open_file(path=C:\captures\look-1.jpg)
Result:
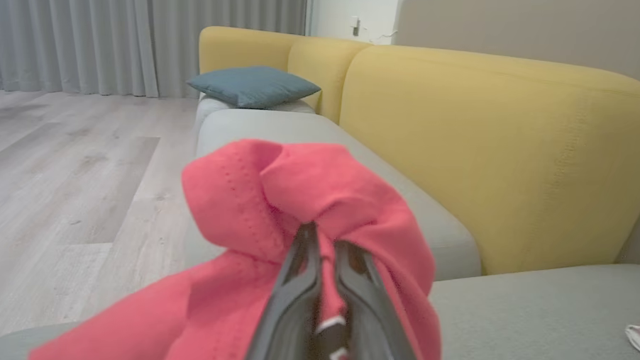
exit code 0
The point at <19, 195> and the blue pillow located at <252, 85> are 1.0 m apart.
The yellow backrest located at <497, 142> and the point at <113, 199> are 1.4 m apart.
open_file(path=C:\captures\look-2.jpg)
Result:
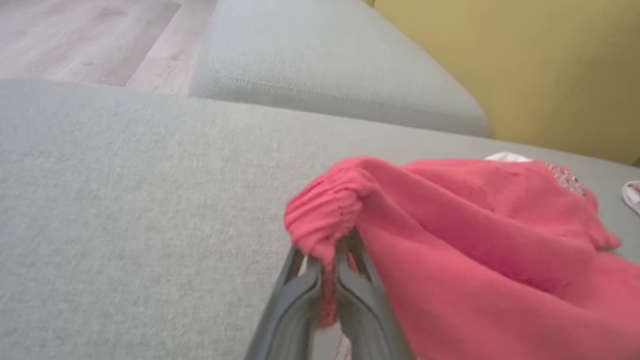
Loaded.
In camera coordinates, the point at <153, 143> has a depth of 0.3 m.
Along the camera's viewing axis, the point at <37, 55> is 1.2 m out.
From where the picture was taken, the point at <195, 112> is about 0.3 m away.
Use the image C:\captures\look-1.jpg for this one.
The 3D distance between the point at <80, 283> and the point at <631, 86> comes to 1.3 m.
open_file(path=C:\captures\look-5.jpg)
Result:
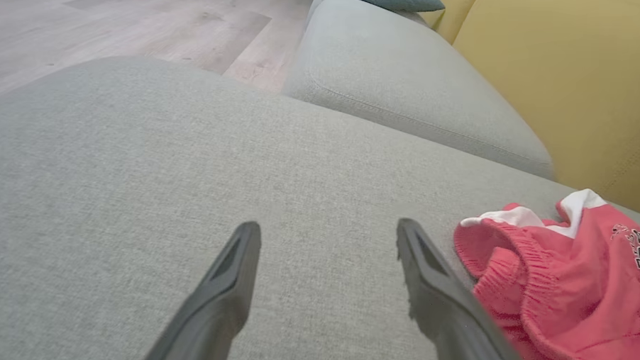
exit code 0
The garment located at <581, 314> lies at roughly 0.2 m from the camera.
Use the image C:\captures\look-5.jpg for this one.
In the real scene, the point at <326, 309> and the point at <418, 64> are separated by 0.7 m, point to point.
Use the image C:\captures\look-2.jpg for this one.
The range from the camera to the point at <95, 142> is 0.3 m.
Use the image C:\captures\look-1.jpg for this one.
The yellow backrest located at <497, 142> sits 0.7 m from the camera.
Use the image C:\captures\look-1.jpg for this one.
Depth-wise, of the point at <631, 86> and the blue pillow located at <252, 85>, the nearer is the point at <631, 86>.
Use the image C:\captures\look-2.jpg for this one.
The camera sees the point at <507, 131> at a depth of 0.7 m.
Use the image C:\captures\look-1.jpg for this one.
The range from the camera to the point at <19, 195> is 1.3 m.
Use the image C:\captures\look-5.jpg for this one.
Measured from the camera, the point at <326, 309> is 0.2 m away.
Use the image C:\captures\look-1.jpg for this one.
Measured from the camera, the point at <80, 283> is 0.9 m away.
